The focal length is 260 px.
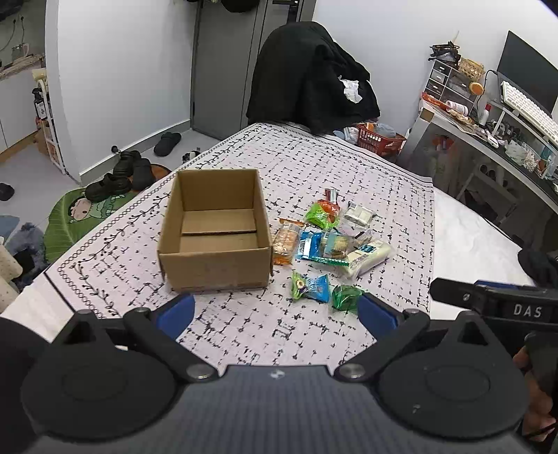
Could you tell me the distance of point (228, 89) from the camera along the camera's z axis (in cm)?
136.9

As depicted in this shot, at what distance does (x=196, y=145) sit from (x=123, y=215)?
1219 millimetres

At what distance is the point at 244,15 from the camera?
3.372 ft

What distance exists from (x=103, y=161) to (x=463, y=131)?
5.291ft

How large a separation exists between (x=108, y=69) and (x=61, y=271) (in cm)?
114.6

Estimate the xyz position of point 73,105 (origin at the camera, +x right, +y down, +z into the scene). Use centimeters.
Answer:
(-97.1, -61.1, 83.6)

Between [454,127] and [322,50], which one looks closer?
[454,127]

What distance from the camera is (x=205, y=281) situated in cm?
34.7

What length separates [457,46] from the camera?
0.636 meters

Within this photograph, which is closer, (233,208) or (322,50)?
(233,208)

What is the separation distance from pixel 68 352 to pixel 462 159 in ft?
3.865

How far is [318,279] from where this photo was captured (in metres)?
0.397

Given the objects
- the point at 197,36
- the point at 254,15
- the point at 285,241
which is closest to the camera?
the point at 285,241

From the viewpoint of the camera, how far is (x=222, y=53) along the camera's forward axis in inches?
48.62

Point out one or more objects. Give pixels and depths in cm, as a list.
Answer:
- orange cracker pack (286, 243): 43.5 cm
- blue-green candy (310, 286): 37.2 cm
- green candy (345, 297): 35.8 cm
- red basket (381, 139): 74.1 cm
- white roll pack (370, 256): 41.8 cm
- patterned cloth (314, 157): 68.6 cm

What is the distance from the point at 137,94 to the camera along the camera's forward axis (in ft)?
3.766

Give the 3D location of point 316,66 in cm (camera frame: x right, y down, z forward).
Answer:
(12.2, -51.7, 67.7)

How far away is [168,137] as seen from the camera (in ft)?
4.706
